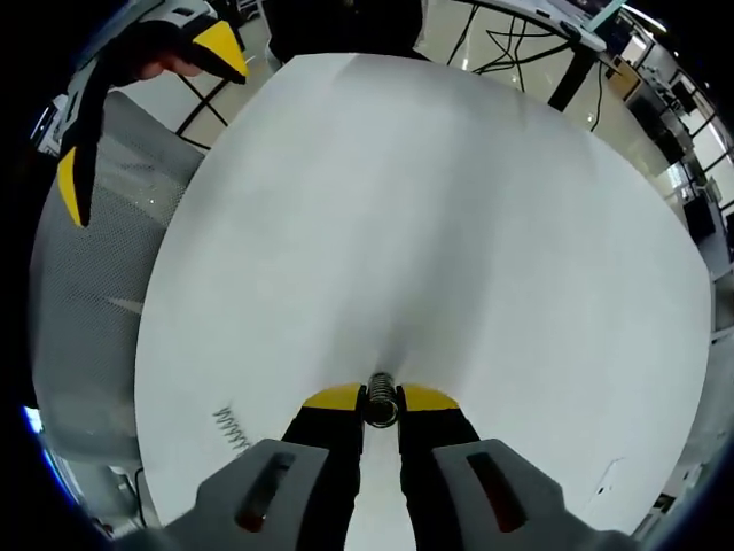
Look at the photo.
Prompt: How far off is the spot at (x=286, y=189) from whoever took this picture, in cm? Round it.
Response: ~18 cm.

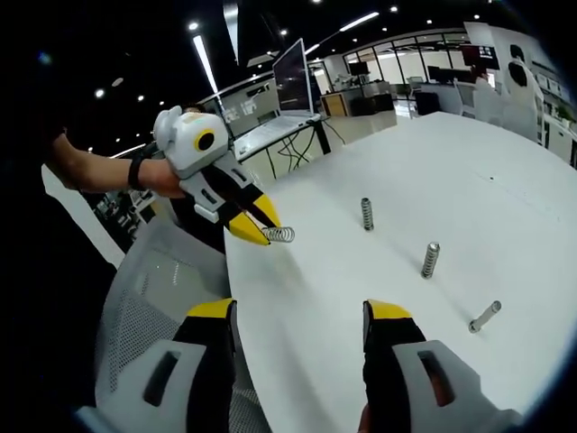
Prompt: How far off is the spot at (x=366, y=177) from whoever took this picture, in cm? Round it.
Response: ~43 cm.

